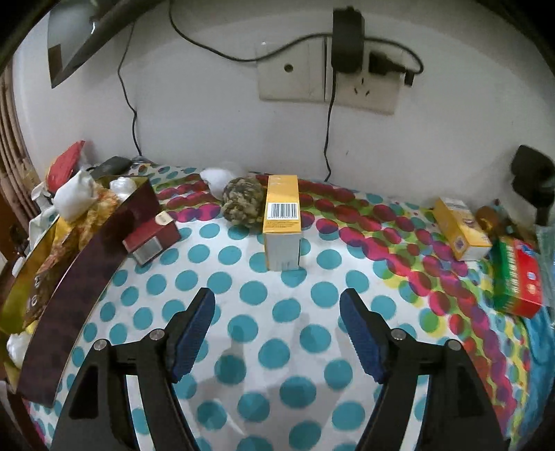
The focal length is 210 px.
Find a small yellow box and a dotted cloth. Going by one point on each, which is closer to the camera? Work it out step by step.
Small yellow box: at (282, 212), depth ≈ 17.7 cm
Dotted cloth: at (276, 378), depth ≈ 12.7 cm
Compare the depths: 12.7 < 17.7
Answer: dotted cloth
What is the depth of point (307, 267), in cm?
19.6
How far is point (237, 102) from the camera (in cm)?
25.2
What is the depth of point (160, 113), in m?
0.298
